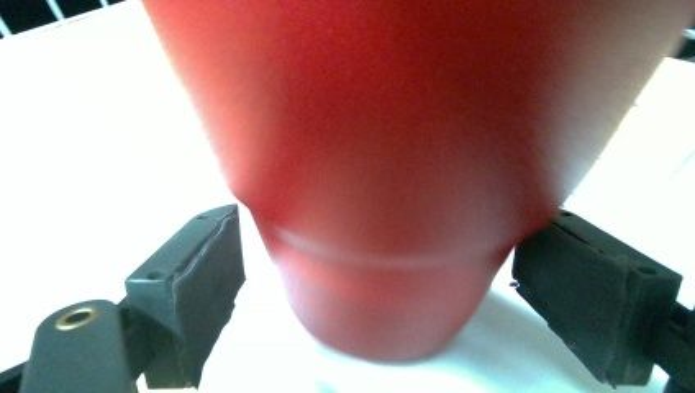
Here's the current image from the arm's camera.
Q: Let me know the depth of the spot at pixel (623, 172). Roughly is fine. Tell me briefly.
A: Roughly 7 in from the viewpoint.
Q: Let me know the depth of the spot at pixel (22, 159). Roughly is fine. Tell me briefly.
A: Roughly 8 in from the viewpoint.
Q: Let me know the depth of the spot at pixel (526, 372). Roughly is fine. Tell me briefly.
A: Roughly 4 in from the viewpoint.
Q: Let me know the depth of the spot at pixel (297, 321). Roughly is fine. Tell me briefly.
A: Roughly 5 in from the viewpoint.
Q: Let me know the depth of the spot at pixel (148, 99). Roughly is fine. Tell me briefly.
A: Roughly 10 in from the viewpoint.
